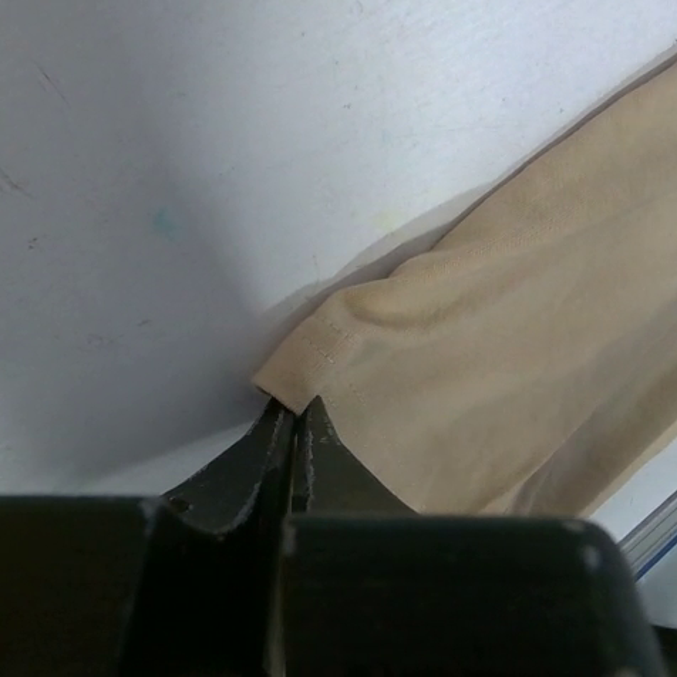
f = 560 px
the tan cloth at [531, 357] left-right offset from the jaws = 7.7 cm to the right
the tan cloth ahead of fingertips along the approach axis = 3.7 cm
